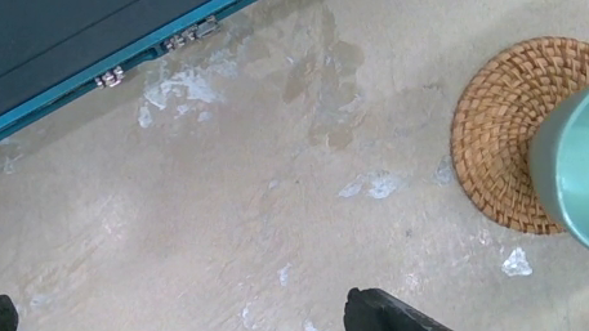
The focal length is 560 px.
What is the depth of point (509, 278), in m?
0.32
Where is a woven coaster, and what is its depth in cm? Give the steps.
Position in the image: (508, 126)
Edge pixels: (491, 217), (558, 36)
Size in the image = √((558 - 491)² + (217 - 36)²) = 193 px
Real size ≈ 10.3 cm
Depth = focal length × real size / size in the image = 560 × 10.3 / 193 = 29.9 cm
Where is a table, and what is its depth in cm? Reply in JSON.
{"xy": [204, 229], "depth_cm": 31.0}
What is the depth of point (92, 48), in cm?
25.5
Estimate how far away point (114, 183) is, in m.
0.31
